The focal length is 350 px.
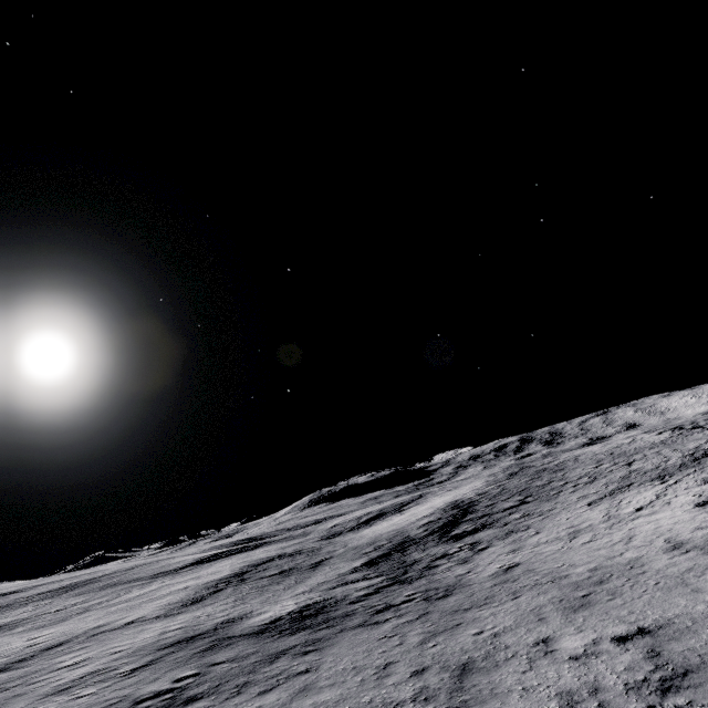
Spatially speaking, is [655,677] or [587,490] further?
[587,490]

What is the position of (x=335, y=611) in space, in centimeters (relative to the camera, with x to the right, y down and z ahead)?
(-78, 1105, 1521)

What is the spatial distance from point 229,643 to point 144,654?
13.3 ft

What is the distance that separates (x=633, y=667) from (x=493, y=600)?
233 inches

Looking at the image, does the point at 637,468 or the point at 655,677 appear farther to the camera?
the point at 637,468

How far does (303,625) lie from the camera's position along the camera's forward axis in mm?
14133

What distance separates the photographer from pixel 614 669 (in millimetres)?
7211

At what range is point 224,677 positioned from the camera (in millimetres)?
10734

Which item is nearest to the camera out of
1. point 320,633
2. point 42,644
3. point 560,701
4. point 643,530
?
point 560,701

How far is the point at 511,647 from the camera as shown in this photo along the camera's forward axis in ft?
29.7

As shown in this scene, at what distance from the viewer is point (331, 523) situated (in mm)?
54312

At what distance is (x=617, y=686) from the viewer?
22.1 feet

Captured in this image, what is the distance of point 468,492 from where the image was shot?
40.6 meters

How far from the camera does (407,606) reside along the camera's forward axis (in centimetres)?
1384

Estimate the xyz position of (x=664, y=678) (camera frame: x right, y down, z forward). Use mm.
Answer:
(5824, 6094, 6645)

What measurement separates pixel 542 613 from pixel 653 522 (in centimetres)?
1029

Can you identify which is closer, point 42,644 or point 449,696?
point 449,696

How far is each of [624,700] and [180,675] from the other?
40.9 ft

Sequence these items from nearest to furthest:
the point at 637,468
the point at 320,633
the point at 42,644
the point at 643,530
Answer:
the point at 320,633, the point at 643,530, the point at 42,644, the point at 637,468

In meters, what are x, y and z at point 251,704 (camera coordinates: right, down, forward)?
(-2.58, 8.82, 8.91)

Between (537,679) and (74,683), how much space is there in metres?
16.0

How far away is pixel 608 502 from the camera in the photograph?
72.7ft

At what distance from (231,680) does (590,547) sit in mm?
14991
